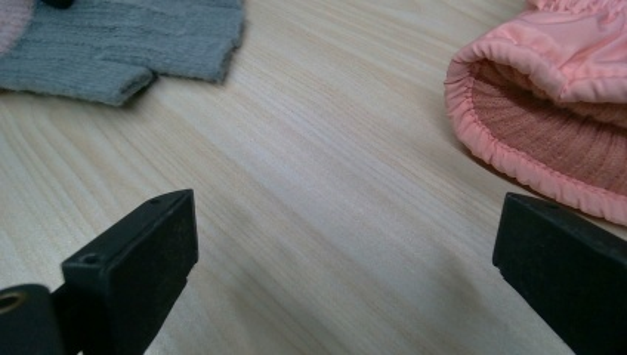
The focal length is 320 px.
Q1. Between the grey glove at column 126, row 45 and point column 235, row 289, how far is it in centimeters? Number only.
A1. 13.1

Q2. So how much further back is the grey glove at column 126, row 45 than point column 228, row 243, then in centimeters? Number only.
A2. 4.0

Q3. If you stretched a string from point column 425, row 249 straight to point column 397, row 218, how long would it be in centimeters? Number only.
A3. 1.5

